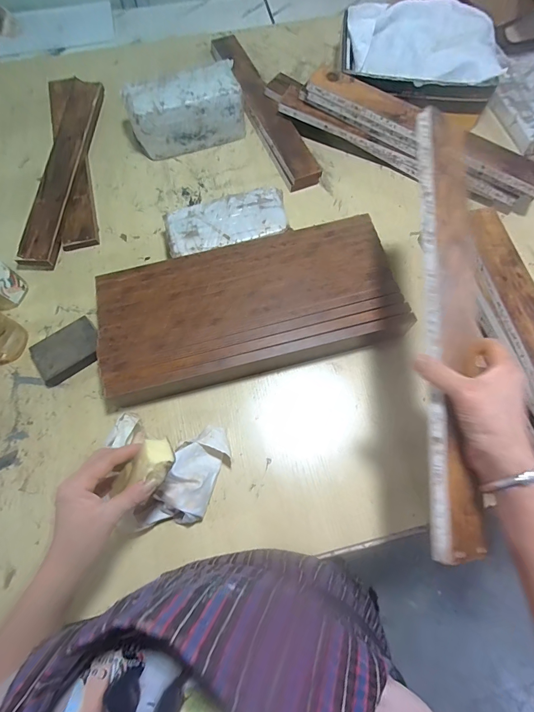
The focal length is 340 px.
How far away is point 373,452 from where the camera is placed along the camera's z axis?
51.0 cm

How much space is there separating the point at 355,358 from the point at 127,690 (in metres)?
0.464

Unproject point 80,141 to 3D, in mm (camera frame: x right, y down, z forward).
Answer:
(-372, -427, 684)

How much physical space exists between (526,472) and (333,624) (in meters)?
0.190

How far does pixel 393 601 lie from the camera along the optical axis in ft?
4.159

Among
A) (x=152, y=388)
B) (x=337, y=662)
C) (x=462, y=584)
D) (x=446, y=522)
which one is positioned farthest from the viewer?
(x=462, y=584)

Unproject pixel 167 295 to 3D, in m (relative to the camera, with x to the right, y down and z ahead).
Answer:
(-0.153, -0.094, 0.529)

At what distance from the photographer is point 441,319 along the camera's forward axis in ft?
1.112

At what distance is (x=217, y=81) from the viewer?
0.647 m

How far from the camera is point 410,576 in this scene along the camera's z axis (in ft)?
4.173

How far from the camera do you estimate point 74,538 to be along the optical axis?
320mm

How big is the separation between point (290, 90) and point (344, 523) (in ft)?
2.666

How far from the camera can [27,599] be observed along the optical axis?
31.5cm

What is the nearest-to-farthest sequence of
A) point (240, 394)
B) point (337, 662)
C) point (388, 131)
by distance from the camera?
point (337, 662)
point (240, 394)
point (388, 131)

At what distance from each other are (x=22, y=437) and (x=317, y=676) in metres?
0.510

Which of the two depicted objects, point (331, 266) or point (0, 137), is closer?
point (331, 266)

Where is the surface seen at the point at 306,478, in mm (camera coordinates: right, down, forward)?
(57, 176, 494)

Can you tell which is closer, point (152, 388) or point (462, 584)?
point (152, 388)

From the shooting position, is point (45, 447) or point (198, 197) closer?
point (45, 447)

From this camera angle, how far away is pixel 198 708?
0.201m

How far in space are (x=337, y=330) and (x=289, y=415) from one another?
0.488ft

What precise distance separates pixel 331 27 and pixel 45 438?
114.4cm

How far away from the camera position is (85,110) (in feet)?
2.358
